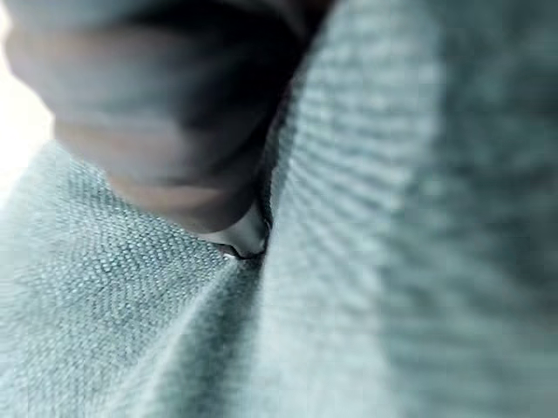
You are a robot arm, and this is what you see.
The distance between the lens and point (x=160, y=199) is 7.4cm.
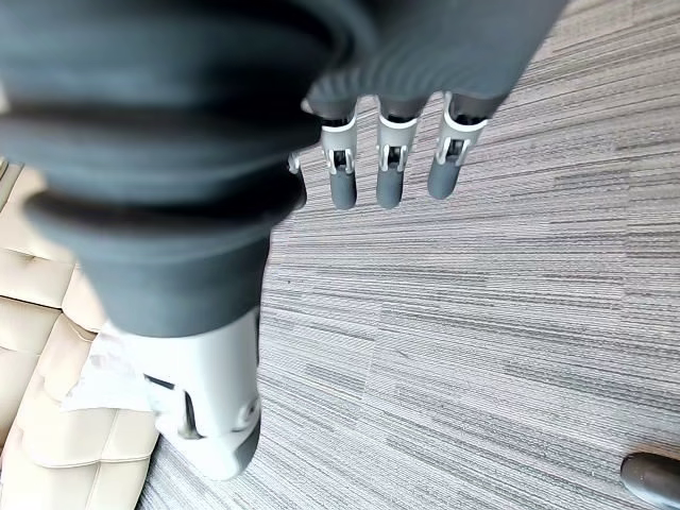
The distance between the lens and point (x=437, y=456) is 66.1cm.
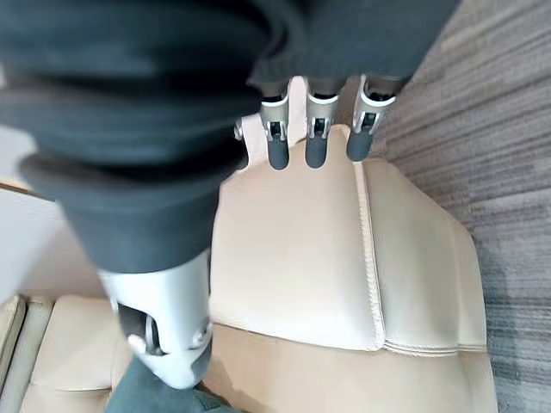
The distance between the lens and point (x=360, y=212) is 28.9cm.
